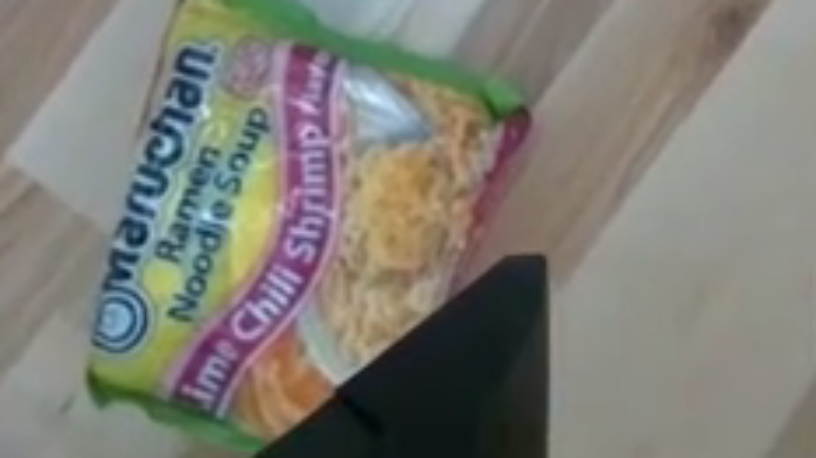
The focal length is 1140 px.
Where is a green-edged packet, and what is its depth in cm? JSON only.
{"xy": [295, 215], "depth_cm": 34.8}
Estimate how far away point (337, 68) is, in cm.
35.4
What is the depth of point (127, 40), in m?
0.38
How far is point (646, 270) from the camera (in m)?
0.39
